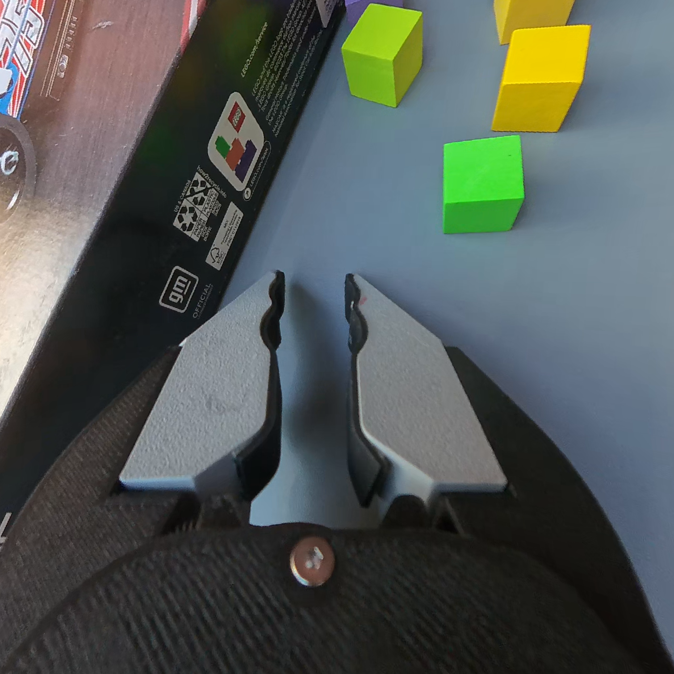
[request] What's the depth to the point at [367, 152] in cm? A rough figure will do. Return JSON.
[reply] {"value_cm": 16}
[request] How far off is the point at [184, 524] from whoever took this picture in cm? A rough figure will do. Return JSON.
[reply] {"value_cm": 6}
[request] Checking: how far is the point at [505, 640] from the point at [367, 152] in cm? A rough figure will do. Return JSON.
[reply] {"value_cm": 17}
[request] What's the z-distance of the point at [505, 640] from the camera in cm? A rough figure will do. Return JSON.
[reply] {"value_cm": 5}
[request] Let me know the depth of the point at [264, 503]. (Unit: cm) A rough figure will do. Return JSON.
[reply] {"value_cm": 15}
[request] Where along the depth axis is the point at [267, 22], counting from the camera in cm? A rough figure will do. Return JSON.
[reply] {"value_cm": 13}
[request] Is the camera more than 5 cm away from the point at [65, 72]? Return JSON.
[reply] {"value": true}
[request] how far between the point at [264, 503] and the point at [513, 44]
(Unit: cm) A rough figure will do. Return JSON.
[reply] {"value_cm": 20}
